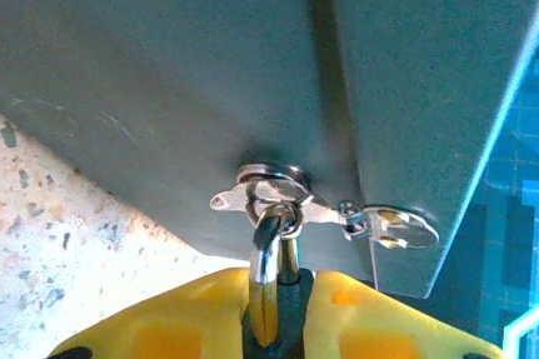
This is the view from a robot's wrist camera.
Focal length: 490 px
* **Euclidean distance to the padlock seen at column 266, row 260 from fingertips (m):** 0.019
